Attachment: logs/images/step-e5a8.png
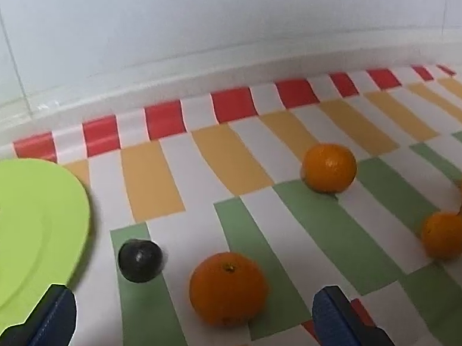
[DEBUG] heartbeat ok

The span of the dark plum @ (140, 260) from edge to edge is 30 millimetres.
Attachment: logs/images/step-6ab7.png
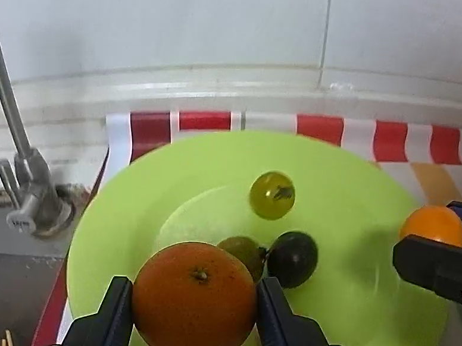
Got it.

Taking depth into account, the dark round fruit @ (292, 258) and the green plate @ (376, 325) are 59 millimetres apart.
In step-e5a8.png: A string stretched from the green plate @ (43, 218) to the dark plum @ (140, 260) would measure 103 millimetres.
